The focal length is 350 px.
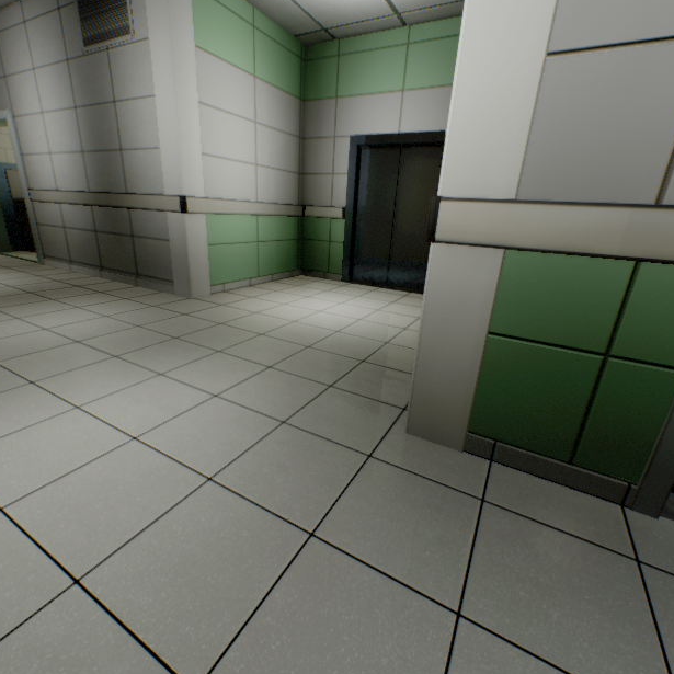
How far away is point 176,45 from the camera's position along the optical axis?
3.40 metres

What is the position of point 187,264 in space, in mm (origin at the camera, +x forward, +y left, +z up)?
(4049, 1725, 837)

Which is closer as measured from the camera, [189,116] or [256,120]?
[189,116]

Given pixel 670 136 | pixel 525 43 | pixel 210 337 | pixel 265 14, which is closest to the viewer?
pixel 670 136

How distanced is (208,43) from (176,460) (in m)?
4.32

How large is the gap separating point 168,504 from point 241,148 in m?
4.35

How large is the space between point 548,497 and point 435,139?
4.45 metres

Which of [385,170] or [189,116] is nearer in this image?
[189,116]

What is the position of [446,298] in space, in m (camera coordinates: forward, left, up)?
(1.55, -0.48, 0.17)

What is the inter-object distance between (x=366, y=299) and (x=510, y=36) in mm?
3483

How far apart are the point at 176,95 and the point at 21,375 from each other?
2.99m

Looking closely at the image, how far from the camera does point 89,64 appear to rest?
3.99 meters

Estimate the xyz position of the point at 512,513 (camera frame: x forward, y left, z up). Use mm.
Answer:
(1370, -683, -687)

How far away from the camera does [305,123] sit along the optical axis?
5348mm

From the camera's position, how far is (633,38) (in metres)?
1.09

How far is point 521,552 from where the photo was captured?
1209 millimetres

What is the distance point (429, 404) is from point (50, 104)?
19.8ft

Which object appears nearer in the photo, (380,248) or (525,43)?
(525,43)

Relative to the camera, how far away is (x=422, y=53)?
4367 mm

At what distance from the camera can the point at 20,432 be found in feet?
5.46

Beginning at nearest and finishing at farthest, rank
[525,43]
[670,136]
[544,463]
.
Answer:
[670,136] < [525,43] < [544,463]

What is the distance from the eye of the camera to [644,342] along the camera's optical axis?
4.19ft

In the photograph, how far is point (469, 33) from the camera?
49.5 inches
